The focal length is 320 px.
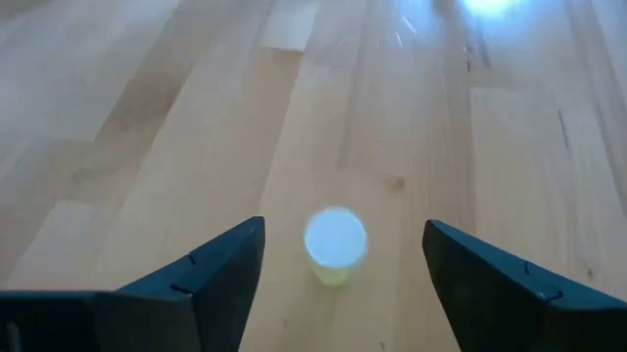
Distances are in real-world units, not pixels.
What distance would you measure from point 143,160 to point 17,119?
0.123m

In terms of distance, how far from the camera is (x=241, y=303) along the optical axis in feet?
0.274

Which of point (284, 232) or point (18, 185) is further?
point (18, 185)

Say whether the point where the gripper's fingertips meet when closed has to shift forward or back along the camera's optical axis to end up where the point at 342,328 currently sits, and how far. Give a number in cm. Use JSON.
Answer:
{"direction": "forward", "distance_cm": 6.8}

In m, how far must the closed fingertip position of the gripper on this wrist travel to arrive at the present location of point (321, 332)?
0.095

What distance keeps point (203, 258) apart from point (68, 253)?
188 mm

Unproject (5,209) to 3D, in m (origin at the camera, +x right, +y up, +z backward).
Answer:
(-0.216, -0.021, -0.218)

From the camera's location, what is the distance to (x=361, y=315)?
0.590ft

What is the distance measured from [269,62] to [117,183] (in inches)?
6.20

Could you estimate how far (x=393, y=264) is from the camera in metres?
0.193

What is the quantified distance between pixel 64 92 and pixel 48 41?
3.08 inches

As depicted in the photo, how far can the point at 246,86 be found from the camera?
26.7 centimetres

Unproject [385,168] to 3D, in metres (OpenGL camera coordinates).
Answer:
(0.049, 0.007, -0.226)

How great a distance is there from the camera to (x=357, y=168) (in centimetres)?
22.6

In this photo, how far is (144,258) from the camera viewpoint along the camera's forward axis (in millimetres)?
199

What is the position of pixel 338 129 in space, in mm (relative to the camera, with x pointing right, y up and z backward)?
(17, 38, -243)

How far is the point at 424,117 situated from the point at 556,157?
9.7 cm

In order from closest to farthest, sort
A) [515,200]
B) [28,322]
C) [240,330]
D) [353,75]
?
[28,322] < [240,330] < [515,200] < [353,75]

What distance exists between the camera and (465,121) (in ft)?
0.798

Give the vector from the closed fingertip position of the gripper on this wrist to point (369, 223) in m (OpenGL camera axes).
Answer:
(0.025, -0.010, -0.096)

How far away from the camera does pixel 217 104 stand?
0.259 metres

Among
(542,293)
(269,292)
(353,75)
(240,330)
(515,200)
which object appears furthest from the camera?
(353,75)

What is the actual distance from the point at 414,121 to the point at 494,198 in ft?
0.260

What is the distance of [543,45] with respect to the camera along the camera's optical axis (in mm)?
282

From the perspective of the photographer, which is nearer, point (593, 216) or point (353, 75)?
point (593, 216)

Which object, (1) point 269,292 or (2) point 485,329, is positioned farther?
(1) point 269,292

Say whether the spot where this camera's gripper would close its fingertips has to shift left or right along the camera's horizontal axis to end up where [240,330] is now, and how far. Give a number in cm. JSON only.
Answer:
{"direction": "left", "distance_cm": 3.0}
